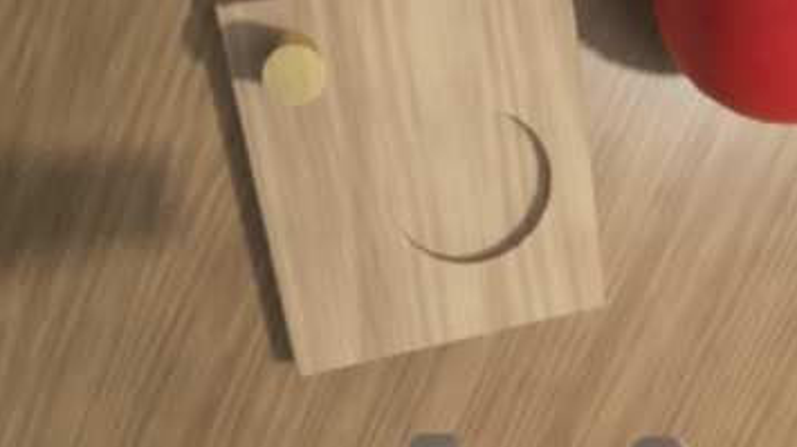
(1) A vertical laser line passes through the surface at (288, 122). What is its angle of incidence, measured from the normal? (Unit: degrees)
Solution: 0
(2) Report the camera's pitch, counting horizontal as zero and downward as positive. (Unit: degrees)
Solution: 67
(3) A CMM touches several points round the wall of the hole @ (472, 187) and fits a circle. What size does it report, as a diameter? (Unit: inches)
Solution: 1.5
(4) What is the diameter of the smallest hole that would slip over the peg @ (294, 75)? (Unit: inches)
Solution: 0.5
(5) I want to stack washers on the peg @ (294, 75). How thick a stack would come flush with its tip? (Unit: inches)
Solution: 0.6
